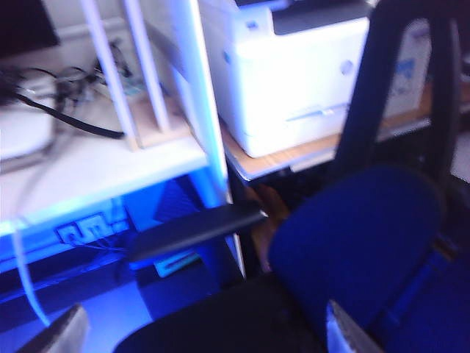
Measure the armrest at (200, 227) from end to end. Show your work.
Real span ≈ 25.4 cm
Opposite edges: (127, 254), (259, 206)
Span in the image = √((259 − 127)² + (254 − 206)²) = 140 px
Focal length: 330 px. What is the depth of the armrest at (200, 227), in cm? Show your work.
Depth = focal length × real span / span in the image = 330 × 25.4 / 140 = 59.9 cm
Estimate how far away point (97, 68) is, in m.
0.977
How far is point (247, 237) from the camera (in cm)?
79.5
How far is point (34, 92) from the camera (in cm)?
83.8
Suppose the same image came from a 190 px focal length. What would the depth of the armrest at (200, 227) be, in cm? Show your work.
Depth = focal length × real span / span in the image = 190 × 25.4 / 140 = 34.5 cm
